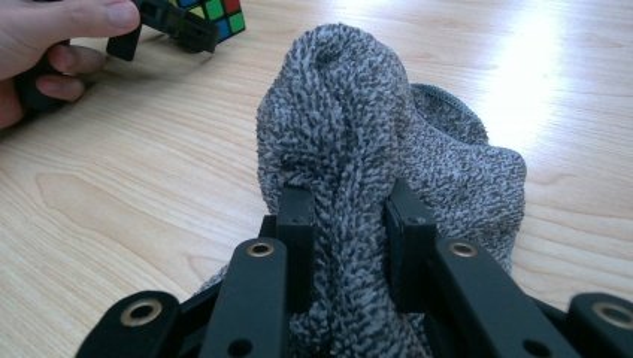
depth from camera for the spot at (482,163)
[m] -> It's about 0.135 m away.
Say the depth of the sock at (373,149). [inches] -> 3.2 in or so.
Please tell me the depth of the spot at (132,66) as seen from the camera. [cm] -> Estimated at 28.5 cm.
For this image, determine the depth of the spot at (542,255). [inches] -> I'd say 5.7 in.
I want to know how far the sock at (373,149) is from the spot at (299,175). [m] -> That's roughly 0.021 m.
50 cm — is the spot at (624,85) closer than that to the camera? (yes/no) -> Yes.
